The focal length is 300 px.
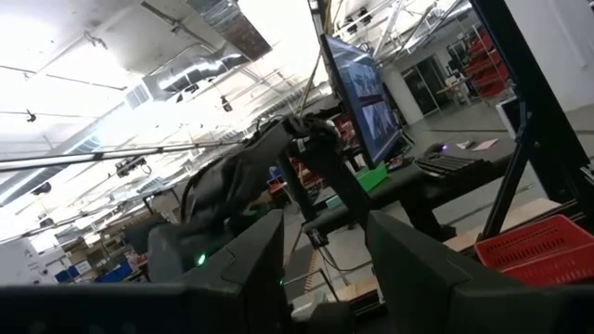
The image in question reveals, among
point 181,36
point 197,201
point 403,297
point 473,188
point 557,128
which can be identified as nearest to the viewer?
point 403,297

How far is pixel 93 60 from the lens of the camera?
116.38 inches

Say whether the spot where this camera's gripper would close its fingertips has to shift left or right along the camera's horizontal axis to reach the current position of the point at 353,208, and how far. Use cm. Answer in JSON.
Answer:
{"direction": "right", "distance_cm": 9.5}

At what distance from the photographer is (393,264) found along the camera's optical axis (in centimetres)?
8.3

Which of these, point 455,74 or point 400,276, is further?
point 455,74

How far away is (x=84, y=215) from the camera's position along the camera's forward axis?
4.549 meters

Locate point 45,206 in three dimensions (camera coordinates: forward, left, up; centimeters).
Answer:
(432.1, 368.1, -53.2)

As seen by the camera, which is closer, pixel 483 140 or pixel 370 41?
pixel 483 140

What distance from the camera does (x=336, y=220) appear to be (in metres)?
1.097

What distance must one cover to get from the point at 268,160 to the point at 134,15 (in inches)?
121.83

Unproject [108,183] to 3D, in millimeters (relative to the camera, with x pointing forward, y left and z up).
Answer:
(4672, 2995, -210)

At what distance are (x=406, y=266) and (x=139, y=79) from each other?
13.607 feet

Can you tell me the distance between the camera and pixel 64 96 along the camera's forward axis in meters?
3.214

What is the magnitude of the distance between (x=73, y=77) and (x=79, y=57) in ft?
1.050

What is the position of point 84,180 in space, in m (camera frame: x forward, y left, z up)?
(4.531, 3.262, -0.162)

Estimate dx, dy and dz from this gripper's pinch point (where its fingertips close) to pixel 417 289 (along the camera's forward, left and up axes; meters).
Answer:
(-0.039, -0.017, -0.009)

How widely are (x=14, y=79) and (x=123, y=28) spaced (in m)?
1.052

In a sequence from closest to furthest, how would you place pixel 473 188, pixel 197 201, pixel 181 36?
1. pixel 197 201
2. pixel 473 188
3. pixel 181 36

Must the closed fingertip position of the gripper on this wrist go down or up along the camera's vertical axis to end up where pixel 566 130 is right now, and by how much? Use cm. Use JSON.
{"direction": "up", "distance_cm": 9.1}

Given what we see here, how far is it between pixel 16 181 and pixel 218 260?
16.474 ft

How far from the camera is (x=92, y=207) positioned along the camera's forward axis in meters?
4.612

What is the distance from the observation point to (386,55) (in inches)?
193.87

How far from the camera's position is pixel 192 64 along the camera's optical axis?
136.37 inches

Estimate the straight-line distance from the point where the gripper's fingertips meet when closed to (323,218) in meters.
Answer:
1.021

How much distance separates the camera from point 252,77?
5021mm

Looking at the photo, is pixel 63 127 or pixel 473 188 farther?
pixel 63 127

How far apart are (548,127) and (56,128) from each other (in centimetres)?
461.6
